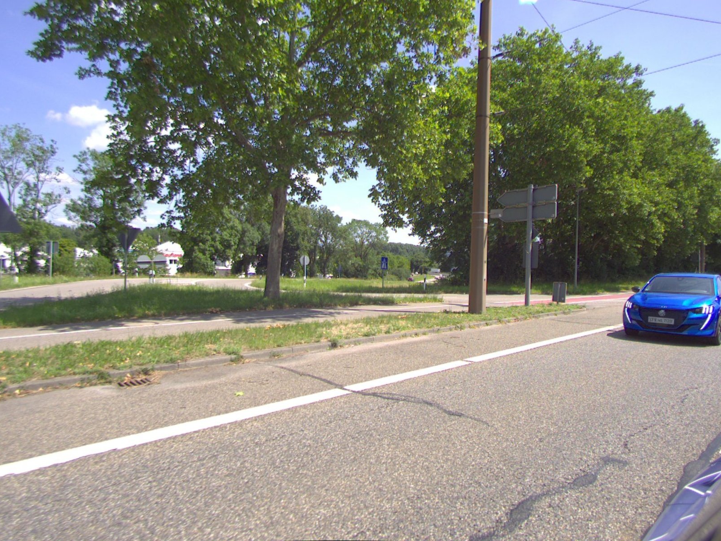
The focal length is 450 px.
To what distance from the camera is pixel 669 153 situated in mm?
34360

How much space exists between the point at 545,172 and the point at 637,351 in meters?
26.8

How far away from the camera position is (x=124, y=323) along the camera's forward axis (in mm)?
9385

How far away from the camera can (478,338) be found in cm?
959

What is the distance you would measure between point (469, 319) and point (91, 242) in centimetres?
4955

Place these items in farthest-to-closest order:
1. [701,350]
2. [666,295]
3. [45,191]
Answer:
[45,191]
[666,295]
[701,350]

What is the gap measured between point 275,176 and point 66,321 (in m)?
5.84

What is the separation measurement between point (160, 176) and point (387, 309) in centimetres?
1002

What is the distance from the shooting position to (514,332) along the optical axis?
10.6m

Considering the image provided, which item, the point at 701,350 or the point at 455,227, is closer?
the point at 701,350

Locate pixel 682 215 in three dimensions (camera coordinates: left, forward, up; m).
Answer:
(-28.10, 40.51, 4.62)

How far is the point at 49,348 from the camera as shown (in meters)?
6.59

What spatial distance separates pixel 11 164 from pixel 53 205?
278 inches

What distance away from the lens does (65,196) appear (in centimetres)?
4139

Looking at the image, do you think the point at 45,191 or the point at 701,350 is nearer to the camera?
the point at 701,350

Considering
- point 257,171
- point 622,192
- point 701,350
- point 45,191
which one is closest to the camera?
point 701,350

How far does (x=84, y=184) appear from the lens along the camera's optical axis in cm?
1371

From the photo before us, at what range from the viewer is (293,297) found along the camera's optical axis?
48.7 ft

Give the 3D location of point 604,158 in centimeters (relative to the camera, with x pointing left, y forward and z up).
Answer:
(-1540, 2895, 682)

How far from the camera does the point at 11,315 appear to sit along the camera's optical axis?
374 inches

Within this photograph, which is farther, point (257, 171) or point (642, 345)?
point (257, 171)

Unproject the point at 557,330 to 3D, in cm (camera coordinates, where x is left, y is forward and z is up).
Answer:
(-475, 1106, -138)

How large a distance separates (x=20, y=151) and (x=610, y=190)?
50927 mm
